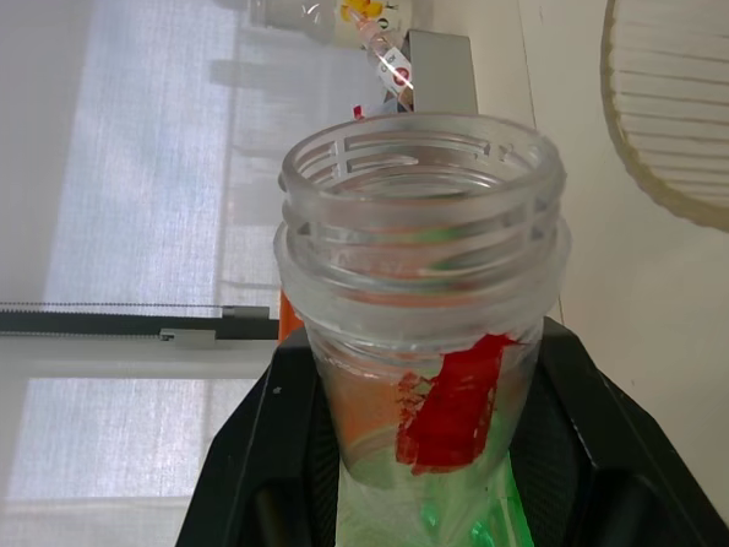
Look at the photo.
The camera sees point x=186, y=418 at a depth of 0.701 m.
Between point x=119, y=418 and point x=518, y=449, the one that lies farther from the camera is point x=119, y=418.
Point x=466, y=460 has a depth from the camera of 0.066 m.
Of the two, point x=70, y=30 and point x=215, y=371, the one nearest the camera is point x=215, y=371.
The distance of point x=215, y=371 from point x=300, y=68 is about 0.579 m.
